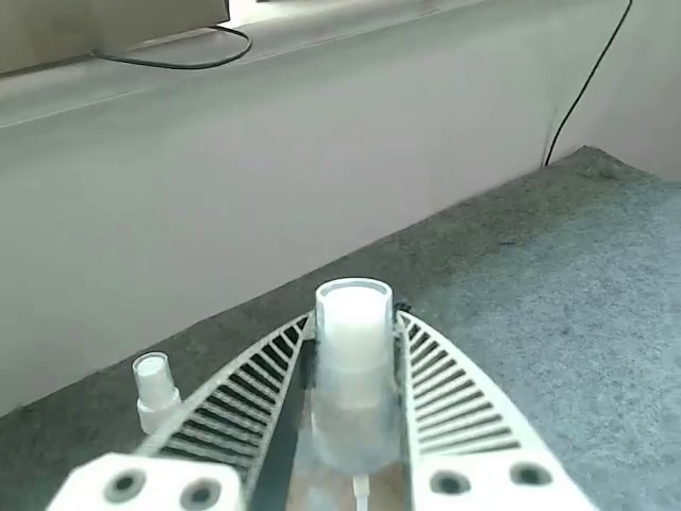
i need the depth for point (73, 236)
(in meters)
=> 0.385 m or so.
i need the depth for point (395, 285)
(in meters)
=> 0.499 m or so.
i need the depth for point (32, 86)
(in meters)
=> 0.298 m or so.
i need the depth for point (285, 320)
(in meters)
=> 0.476 m or so.
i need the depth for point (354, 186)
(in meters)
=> 0.511 m or so.
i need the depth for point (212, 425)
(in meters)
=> 0.092 m or so.
